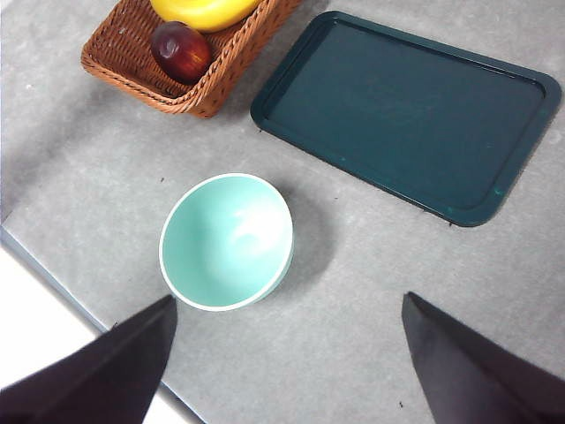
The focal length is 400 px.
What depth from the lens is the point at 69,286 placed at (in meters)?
0.42

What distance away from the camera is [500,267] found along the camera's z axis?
1.048 feet

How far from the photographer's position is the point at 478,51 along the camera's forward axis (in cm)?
39.4

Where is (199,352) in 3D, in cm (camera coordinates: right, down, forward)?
(-8.1, 12.8, 36.1)

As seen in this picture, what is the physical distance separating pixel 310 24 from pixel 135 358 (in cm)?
44.6

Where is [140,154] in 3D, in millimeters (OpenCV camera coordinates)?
(-173, -66, 466)

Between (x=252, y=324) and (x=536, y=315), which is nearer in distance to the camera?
(x=536, y=315)

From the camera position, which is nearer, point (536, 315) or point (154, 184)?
point (536, 315)

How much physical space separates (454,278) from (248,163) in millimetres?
228

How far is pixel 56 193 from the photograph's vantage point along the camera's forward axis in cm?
47.9

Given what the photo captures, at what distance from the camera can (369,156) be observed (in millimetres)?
381

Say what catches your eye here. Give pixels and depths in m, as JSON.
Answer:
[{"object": "dark flat tray", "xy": [406, 116], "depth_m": 0.386}, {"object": "plum", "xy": [181, 49], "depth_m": 0.427}, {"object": "bowl", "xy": [227, 241], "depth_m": 0.387}]

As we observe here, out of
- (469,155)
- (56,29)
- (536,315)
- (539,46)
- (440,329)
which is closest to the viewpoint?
(440,329)

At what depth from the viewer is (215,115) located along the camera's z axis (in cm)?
45.7

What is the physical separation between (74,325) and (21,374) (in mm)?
72

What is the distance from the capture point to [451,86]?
15.14 inches

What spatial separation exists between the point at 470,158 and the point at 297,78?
20.1cm

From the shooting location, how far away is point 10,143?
53.5cm
